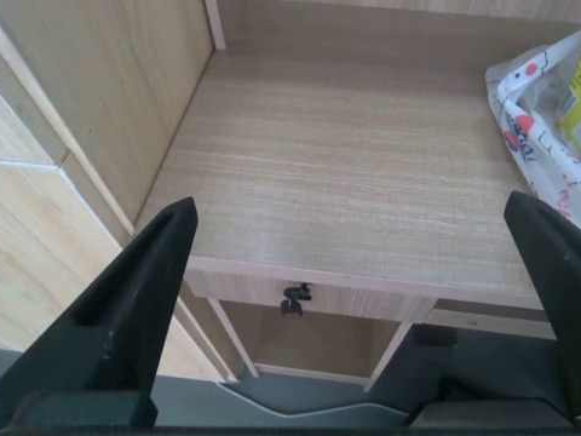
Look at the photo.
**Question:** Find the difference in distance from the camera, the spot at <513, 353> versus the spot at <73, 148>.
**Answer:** By about 68.9 centimeters.

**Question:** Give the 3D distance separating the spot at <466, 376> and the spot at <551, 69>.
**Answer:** approx 76.2 centimeters

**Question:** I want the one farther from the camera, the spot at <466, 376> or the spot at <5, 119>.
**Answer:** The spot at <466, 376> is more distant.

